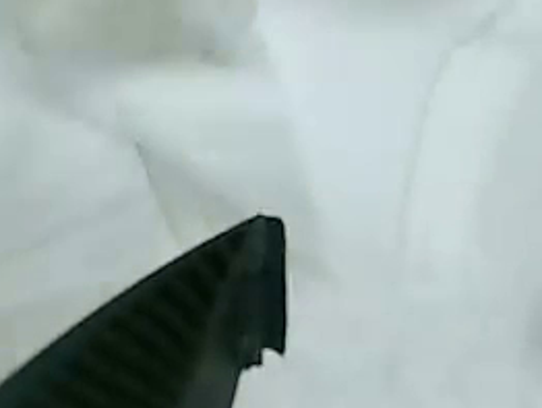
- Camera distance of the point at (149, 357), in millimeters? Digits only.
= 106
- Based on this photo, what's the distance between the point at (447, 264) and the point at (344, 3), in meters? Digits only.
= 0.061
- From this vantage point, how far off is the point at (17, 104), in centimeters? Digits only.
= 19.2
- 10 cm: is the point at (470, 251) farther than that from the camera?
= Yes
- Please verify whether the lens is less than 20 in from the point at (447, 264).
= Yes
